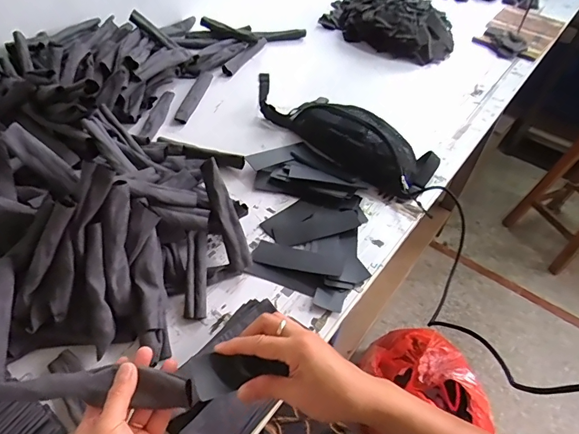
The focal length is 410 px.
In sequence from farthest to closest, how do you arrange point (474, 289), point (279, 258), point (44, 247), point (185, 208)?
1. point (474, 289)
2. point (279, 258)
3. point (185, 208)
4. point (44, 247)

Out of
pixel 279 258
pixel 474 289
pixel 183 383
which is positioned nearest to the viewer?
pixel 183 383

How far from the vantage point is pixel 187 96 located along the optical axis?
3.178ft

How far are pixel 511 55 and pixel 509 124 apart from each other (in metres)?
0.915

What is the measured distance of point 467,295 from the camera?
157.2cm

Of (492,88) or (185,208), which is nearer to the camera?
(185,208)

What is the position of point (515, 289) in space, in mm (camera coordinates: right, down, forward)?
(862, 279, 1583)

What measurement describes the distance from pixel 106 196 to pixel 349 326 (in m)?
0.888

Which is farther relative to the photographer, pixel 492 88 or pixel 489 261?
pixel 489 261

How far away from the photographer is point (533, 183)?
2.035 meters

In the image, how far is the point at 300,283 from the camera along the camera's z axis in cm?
65.3

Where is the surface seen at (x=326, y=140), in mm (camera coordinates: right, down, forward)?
(77, -160, 864)

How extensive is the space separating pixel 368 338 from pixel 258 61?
3.230 ft

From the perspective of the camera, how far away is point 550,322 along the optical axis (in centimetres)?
150.8

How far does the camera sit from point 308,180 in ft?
2.502

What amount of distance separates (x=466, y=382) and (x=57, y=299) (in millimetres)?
1000

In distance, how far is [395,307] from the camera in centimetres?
162.9

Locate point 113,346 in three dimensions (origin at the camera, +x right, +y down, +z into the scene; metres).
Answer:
(-0.247, 0.182, 0.565)

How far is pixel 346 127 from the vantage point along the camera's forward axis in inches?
32.49

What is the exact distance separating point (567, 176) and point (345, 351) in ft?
4.517

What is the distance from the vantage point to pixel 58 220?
19.44 inches

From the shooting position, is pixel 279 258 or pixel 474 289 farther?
pixel 474 289

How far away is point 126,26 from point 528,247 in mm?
1669
